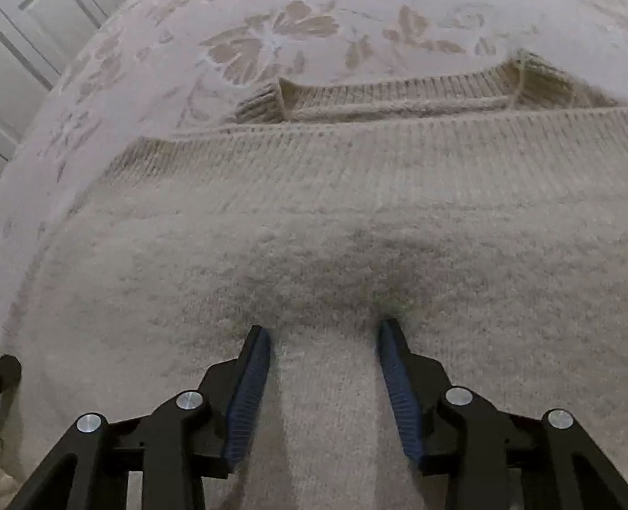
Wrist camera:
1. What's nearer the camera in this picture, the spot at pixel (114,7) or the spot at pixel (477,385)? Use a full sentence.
Comparing the spot at pixel (114,7) with the spot at pixel (477,385), the nearer to the camera is the spot at pixel (477,385).
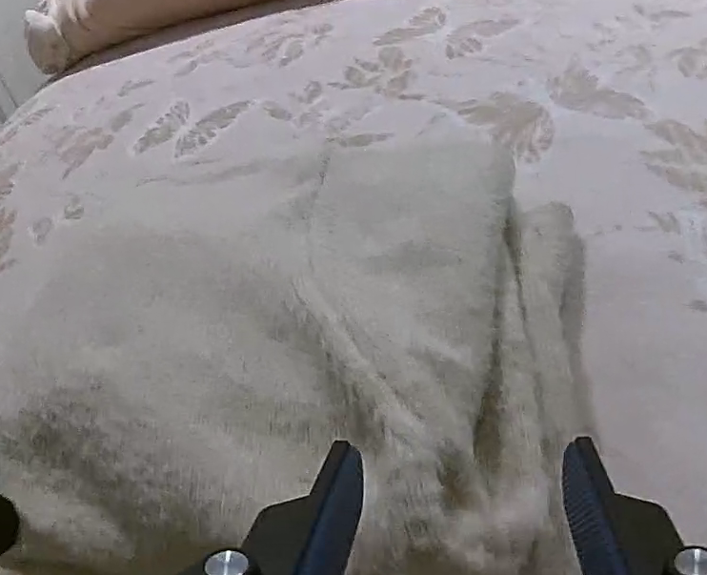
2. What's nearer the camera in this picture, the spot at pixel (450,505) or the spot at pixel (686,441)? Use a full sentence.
Comparing the spot at pixel (450,505) with the spot at pixel (686,441), the nearer to the camera is the spot at pixel (450,505).
